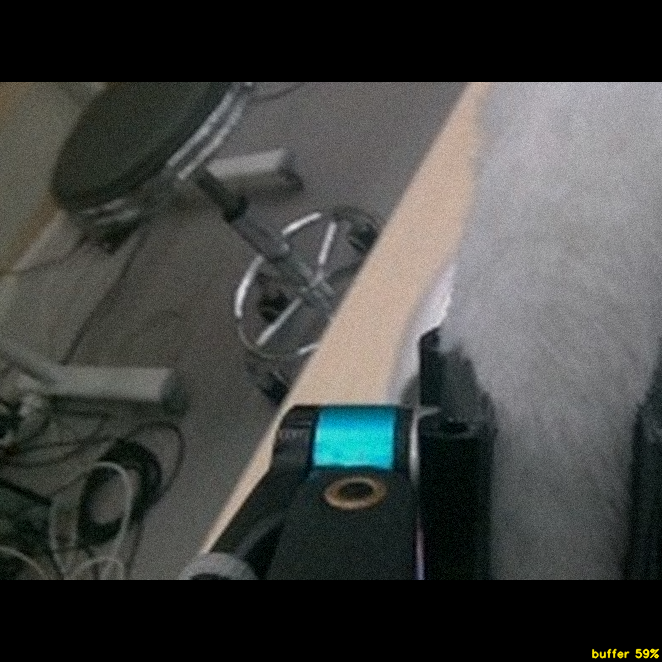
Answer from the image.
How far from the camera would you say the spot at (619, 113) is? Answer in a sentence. Its depth is about 9.3 cm.
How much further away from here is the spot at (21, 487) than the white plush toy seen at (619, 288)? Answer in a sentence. That's about 144.0 cm.
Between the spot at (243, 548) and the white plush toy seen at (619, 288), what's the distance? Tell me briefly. About 5.4 cm, straight-line.
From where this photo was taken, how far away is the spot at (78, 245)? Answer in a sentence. It's about 218.4 cm away.
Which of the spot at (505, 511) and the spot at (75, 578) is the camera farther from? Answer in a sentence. The spot at (75, 578) is further away.
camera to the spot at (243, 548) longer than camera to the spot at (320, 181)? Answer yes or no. no
